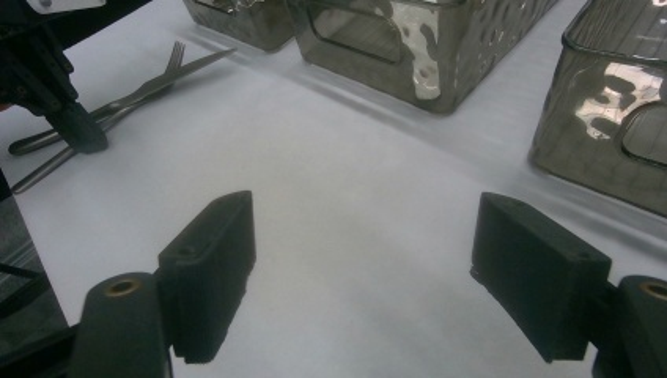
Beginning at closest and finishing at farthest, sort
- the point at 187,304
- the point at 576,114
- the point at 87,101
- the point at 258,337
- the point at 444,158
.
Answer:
the point at 187,304 < the point at 576,114 < the point at 258,337 < the point at 444,158 < the point at 87,101

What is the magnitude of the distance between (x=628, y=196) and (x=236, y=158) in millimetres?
232

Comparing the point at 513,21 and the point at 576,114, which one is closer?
the point at 576,114

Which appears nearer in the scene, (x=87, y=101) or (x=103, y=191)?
(x=103, y=191)

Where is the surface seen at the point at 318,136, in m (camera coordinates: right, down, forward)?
(-0.010, -0.038, 0.246)

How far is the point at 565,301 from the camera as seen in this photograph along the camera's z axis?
0.068 m

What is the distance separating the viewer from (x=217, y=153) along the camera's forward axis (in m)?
0.259

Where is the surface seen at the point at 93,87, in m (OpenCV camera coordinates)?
(-0.254, -0.108, 0.360)

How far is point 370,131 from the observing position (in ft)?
0.781

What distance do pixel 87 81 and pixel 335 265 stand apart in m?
0.364

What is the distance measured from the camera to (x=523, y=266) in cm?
7.9

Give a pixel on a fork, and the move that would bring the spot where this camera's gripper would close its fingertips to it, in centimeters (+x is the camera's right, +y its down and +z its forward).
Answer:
(176, 59), offset (-17.2, -14.2, 24.3)

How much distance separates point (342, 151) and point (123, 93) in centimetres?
25.3

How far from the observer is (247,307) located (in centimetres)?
18.2

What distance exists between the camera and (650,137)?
139mm

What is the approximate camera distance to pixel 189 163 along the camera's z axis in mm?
259

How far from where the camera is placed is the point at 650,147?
0.464 ft

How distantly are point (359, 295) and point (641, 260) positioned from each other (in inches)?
5.11
